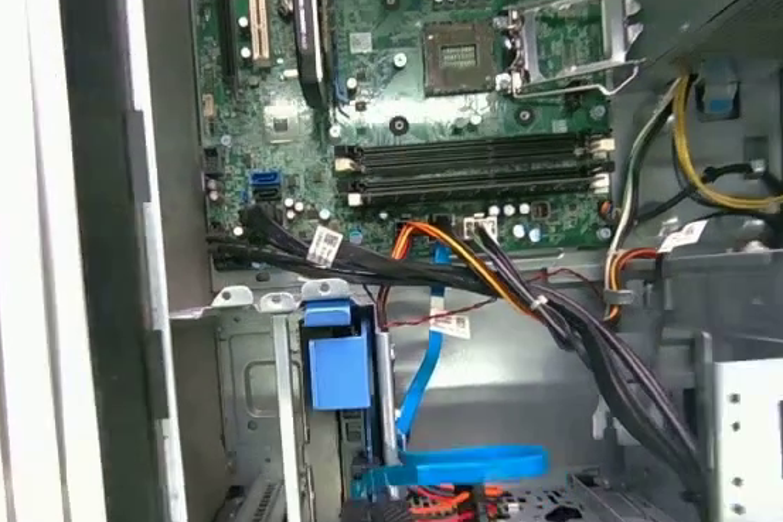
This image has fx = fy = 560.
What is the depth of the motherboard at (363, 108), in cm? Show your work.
Physical size ≈ 24.7 cm
Edges: (201, 108), (608, 108)
Size in the image = 608 - 201 = 407 px
Depth = focal length × physical size / size in the image = 560 × 24.7 / 407 = 34.0 cm
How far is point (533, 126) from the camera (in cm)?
34.0
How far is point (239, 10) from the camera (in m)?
0.336
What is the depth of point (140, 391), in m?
0.194
